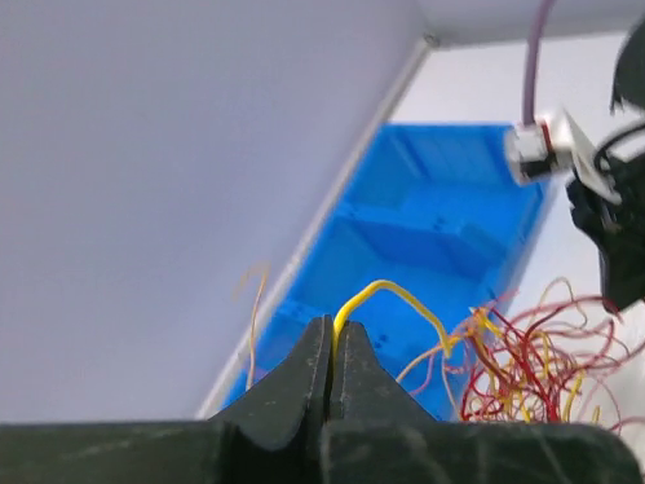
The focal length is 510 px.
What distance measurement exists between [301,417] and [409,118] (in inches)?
34.61

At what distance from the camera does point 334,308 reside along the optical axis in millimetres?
721

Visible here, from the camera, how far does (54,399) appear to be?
0.639m

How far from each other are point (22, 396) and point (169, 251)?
0.812ft

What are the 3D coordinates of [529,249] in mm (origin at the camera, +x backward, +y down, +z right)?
(-626, 9, 263)

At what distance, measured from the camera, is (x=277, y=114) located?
2.645ft

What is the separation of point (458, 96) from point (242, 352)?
0.563 m

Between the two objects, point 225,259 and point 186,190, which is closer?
point 186,190

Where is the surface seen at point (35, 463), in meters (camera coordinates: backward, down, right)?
(-0.033, 0.014, -0.019)

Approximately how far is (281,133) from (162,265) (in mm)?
276

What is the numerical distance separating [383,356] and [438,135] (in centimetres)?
32.1

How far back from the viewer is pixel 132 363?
2.313 ft

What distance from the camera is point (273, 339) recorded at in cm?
65.1

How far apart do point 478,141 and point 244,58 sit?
1.160 feet

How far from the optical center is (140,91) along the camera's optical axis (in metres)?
0.655

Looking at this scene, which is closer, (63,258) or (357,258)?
(63,258)

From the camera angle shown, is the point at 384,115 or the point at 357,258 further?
the point at 384,115

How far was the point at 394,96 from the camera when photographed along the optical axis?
0.968 metres

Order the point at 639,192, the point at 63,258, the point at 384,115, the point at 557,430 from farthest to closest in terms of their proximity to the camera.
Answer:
the point at 384,115, the point at 63,258, the point at 639,192, the point at 557,430

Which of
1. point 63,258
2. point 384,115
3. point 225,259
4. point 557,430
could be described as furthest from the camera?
point 384,115

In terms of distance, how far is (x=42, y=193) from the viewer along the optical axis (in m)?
0.597

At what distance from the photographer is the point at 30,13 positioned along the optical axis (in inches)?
22.16

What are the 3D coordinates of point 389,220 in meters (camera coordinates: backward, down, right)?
(-0.634, -0.026, 0.085)
